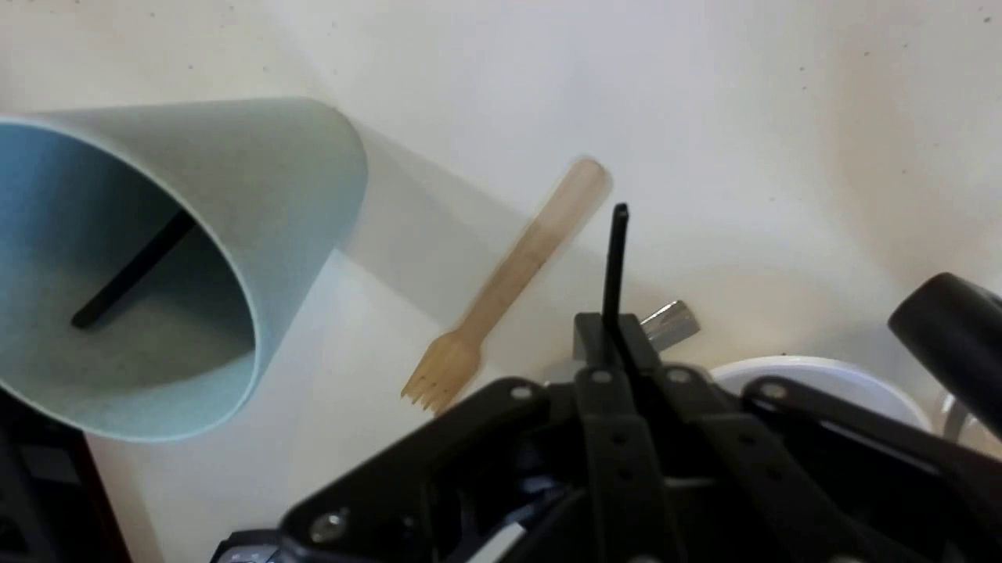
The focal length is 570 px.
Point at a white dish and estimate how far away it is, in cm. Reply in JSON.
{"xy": [830, 377], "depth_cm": 25.2}
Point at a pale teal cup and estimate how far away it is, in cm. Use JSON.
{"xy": [305, 179], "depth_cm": 17.2}
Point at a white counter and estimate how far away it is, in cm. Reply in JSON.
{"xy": [485, 95], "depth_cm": 22.8}
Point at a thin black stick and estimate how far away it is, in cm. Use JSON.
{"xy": [128, 273], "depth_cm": 17.5}
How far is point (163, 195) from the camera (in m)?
0.197
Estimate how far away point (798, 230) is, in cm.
23.7
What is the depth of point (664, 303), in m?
0.259
